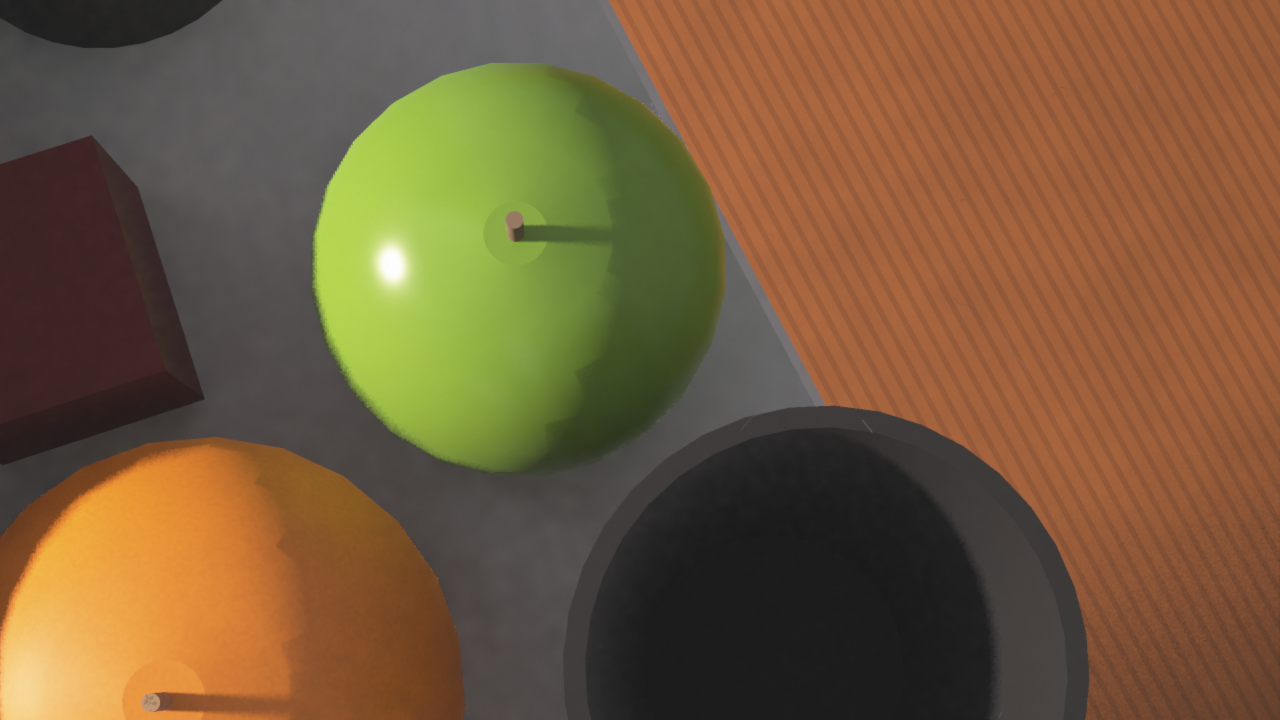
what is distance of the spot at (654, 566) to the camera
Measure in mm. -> 345 millimeters.
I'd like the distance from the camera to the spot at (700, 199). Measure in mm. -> 344 millimeters.
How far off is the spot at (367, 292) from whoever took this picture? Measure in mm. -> 332 millimeters.
